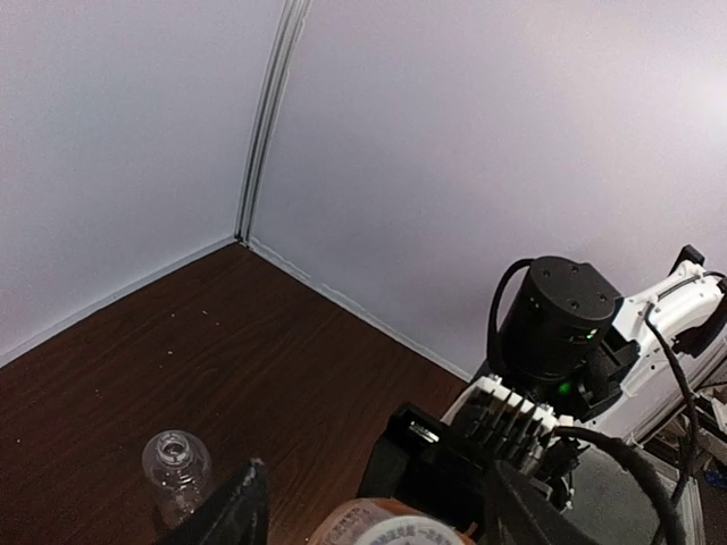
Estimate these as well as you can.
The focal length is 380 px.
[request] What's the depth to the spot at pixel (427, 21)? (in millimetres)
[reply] 538 millimetres
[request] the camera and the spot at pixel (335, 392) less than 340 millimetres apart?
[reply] no
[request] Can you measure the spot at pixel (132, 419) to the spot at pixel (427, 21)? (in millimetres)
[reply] 766 millimetres
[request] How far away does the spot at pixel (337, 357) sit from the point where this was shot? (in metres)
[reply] 0.66 metres
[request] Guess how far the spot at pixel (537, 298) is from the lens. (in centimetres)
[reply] 19 centimetres
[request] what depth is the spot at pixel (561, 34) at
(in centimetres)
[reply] 46 centimetres
